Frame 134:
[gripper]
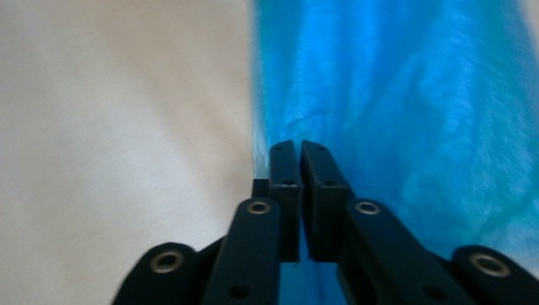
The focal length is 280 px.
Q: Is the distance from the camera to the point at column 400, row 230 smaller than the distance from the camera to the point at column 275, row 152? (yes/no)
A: Yes.
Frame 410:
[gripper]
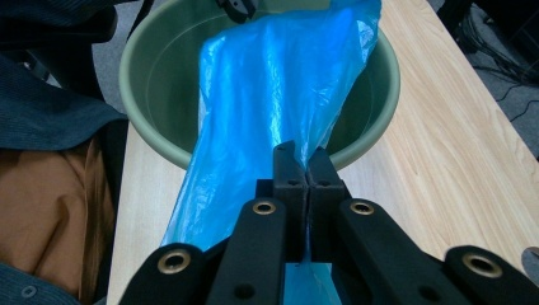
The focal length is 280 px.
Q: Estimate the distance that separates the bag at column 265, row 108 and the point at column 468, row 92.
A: 47.4 cm.
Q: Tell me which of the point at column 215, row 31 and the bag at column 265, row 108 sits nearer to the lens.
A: The bag at column 265, row 108.
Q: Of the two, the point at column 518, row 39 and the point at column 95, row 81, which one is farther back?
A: The point at column 518, row 39.
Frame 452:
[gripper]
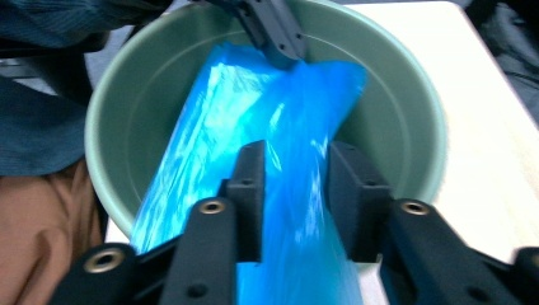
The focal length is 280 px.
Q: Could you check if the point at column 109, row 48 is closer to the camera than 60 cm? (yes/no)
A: No.
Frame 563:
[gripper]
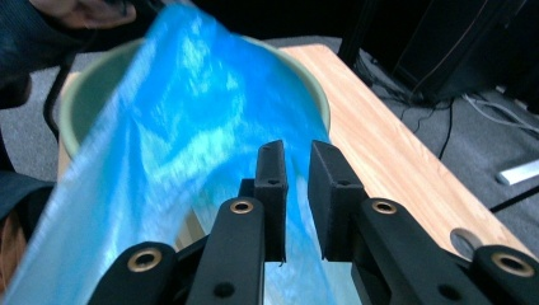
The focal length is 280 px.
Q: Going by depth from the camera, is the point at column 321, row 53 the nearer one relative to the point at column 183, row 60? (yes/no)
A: No.
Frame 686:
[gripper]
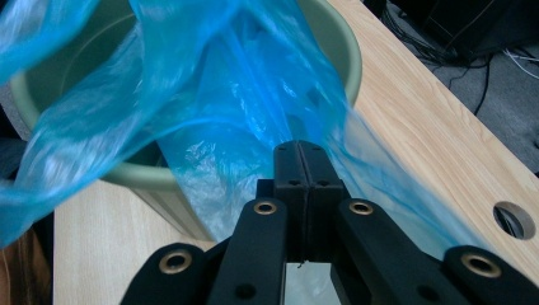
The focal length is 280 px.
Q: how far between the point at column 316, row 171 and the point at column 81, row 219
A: 32.4 cm.
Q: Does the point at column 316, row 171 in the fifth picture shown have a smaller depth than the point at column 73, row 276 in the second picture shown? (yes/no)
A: Yes.
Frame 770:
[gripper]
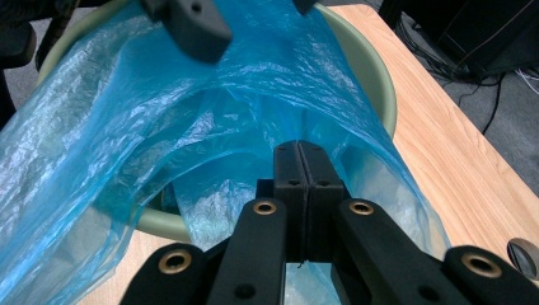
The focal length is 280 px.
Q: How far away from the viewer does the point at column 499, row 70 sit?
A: 141.0 cm.
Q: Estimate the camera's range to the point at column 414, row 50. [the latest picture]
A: 149.7 cm.
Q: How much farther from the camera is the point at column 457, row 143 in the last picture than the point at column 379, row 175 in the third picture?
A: 34.7 cm.
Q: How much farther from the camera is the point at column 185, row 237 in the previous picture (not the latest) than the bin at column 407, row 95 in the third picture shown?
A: 10.9 cm.
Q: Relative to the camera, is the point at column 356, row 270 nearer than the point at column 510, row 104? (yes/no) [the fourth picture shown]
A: Yes.
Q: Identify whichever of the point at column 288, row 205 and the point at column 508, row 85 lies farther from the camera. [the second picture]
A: The point at column 508, row 85.
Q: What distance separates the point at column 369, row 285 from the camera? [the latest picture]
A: 5.4 cm.
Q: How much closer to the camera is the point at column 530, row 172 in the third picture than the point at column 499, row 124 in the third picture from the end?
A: 125.2 cm.
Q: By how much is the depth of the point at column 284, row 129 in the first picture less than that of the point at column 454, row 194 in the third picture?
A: 21.7 cm.
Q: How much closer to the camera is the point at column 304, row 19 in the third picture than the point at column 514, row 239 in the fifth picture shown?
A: 10.1 cm.
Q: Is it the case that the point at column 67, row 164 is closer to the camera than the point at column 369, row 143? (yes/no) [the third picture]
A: No.
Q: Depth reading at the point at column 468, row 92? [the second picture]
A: 47.2 cm.
